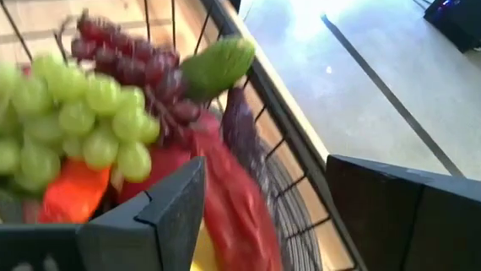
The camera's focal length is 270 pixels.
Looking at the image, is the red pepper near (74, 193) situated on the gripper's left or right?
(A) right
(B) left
B
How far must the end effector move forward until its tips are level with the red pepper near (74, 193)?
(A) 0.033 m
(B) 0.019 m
A
